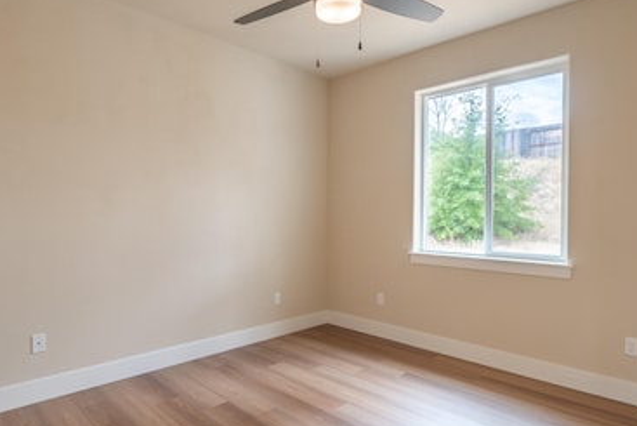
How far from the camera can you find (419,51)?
3925mm

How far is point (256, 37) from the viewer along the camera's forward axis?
3631mm

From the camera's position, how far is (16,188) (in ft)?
8.43

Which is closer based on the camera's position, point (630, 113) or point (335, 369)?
point (630, 113)

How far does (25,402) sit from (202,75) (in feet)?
8.69

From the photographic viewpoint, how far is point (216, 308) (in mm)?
3710

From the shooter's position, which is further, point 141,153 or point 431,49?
point 431,49

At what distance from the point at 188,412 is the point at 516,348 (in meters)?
2.41

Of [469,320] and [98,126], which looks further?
[469,320]

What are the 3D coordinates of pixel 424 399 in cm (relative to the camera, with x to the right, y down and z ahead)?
(68, 121, 287)

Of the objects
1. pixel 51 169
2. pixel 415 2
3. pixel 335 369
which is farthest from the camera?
pixel 335 369

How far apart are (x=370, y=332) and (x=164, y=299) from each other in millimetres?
2068

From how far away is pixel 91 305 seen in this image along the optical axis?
292 cm

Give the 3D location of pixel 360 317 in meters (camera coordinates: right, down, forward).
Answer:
(0.41, 1.06, 4.46)

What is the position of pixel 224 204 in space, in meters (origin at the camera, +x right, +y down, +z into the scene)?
(-0.84, -0.08, 3.78)

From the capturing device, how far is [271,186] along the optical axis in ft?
13.7

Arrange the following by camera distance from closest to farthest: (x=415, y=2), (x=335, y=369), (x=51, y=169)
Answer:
(x=415, y=2) < (x=51, y=169) < (x=335, y=369)

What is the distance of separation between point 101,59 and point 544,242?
346cm

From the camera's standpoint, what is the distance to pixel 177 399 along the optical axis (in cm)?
278

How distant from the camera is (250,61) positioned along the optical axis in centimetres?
395

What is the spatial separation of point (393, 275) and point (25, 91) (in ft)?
10.8

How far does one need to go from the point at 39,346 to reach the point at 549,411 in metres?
3.21

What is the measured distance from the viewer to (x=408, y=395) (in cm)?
291
